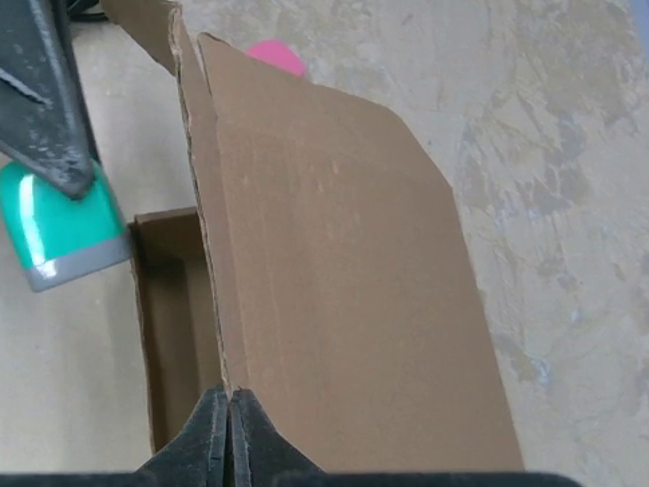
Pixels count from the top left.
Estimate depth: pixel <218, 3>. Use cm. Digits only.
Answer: 43.9
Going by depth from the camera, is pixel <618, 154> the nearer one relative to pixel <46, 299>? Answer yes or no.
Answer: No
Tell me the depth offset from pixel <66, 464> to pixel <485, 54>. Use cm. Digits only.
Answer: 15.8
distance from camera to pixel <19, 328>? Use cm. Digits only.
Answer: 33.4
